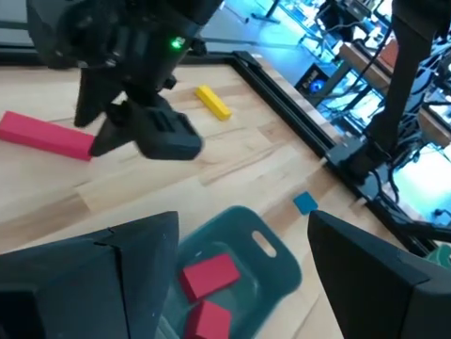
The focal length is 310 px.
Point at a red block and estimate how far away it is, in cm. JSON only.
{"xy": [22, 130], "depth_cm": 30.6}
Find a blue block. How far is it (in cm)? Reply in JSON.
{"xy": [305, 203], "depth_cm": 48.7}
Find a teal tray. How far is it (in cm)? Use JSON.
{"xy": [271, 274], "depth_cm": 33.0}
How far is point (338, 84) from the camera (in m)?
1.91
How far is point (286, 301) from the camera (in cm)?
35.5
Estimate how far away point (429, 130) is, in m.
1.55
